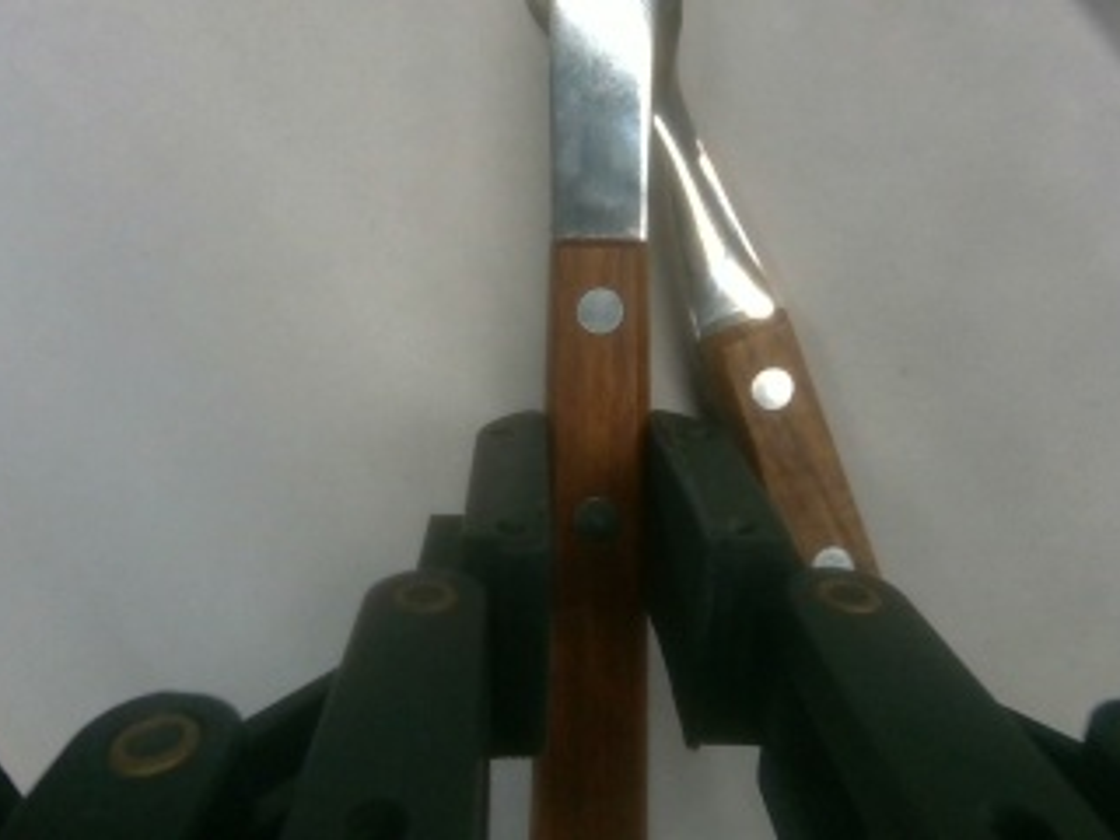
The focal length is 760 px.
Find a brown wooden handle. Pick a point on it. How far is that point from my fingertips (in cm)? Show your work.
Where the fingertips would meet: pixel (587, 464), depth: about 11.2 cm
Brown wooden handle: pixel (782, 432), depth: about 9.4 cm
Forward = object depth - fingertip depth = 9.4 - 11.2 = -1.8 cm
Right of the fingertips: about 2.3 cm
Down from the fingertips: about -0.5 cm
Total distance = sqrt(forward^2 + right^2 + down^2) = sqrt((-1.8)^2 + 2.3^2 + (-0.5)^2) = 3.0 cm
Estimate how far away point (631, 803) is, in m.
0.087
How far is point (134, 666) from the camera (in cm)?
12.3
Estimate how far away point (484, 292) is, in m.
0.123
